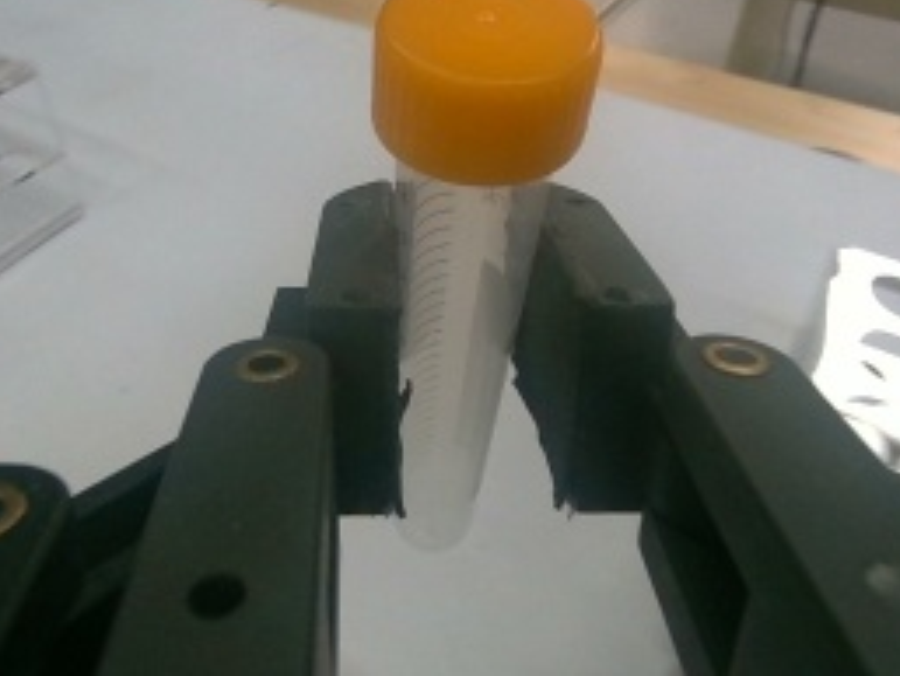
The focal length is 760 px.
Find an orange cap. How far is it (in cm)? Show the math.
Location: (488, 54)
Opposite edges: (377, 70), (594, 80)
Size in pixels = sqrt((594 - 377)**2 + (80 - 70)**2) = 217 px
Physical size ~ 1.9 cm
Distance = focal length * physical size / size in pixels = 760 * 1.9 / 217 = 6.7 cm
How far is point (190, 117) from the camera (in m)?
0.397
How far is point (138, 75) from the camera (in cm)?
43.2
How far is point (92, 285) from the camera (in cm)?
30.0
